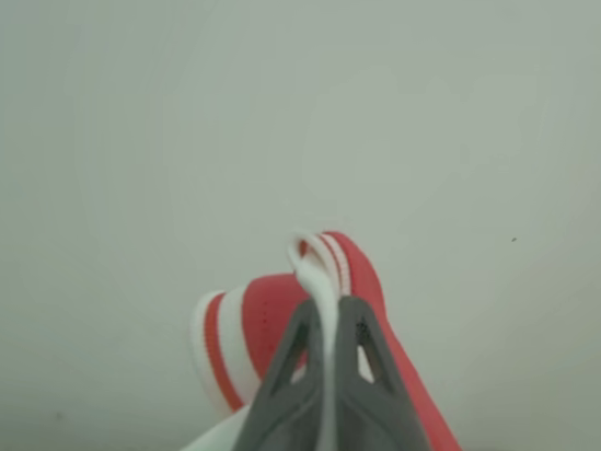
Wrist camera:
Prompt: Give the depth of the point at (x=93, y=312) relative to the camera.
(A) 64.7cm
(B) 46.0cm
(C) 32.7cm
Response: B

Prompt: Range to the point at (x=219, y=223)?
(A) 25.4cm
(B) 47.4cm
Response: B

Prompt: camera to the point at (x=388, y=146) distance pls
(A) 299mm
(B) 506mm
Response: B

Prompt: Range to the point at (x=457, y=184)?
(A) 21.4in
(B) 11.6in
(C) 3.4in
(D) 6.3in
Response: A

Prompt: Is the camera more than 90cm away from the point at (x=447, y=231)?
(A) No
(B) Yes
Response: A

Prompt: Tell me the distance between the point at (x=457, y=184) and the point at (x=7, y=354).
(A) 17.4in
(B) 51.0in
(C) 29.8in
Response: A

